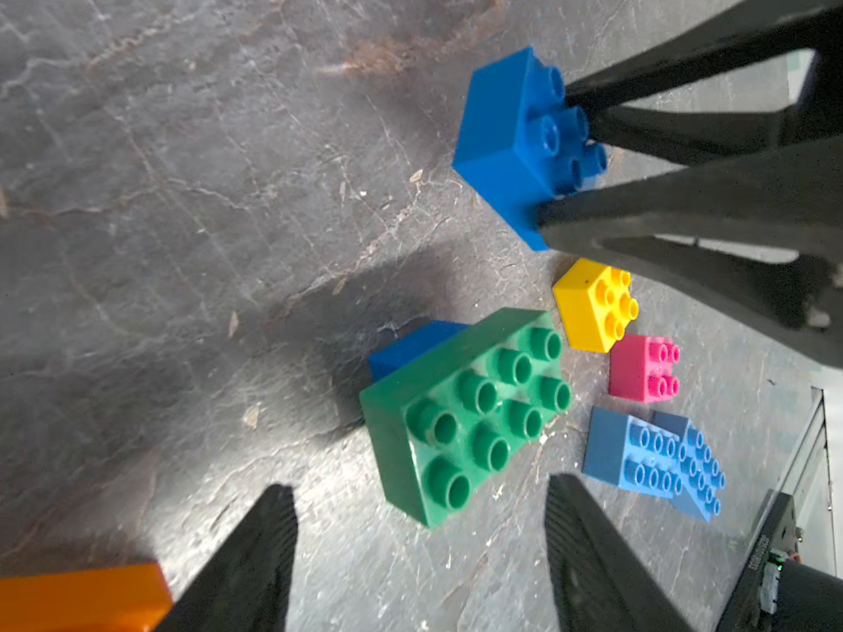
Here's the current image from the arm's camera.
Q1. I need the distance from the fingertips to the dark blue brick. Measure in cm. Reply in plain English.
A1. The dark blue brick is 5.8 cm away.

